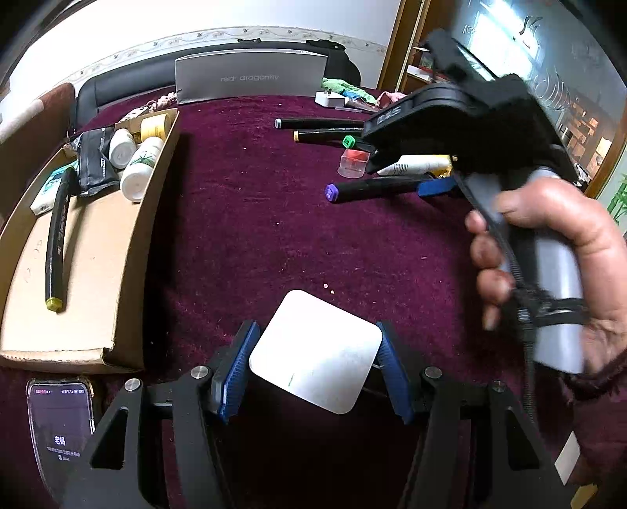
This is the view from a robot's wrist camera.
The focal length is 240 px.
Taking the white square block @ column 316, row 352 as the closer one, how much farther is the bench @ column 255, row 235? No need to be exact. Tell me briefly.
By about 7 cm.
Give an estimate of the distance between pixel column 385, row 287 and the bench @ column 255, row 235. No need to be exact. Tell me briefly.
Roughly 10 cm.
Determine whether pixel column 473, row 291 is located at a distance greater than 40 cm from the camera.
nope
